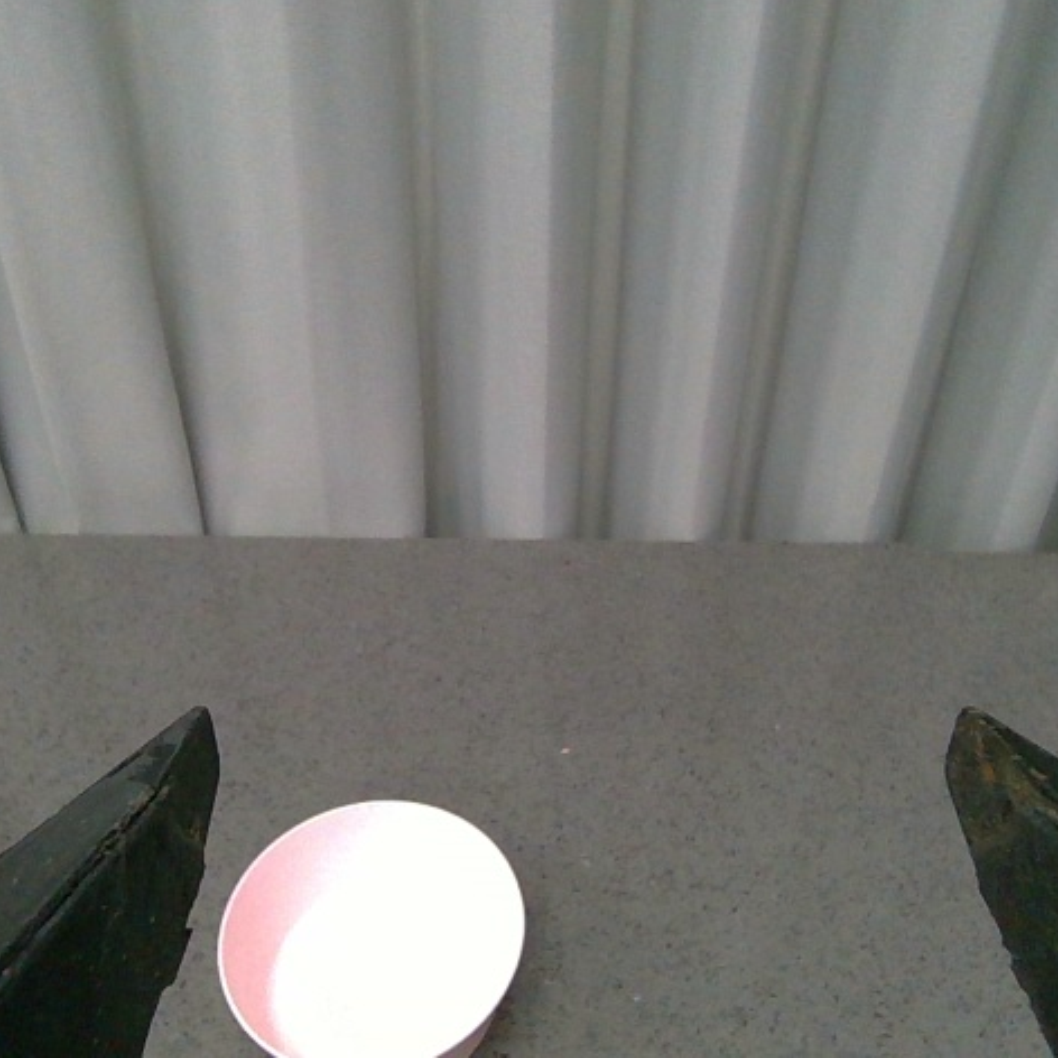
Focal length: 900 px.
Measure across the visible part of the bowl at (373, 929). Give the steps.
Actual span ≈ 12.4 cm
Edge pixels: (220, 929), (523, 929)
Span in pixels = 523 - 220 = 303 px
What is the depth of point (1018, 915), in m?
0.087
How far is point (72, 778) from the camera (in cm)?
48.7
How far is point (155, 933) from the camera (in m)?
0.085
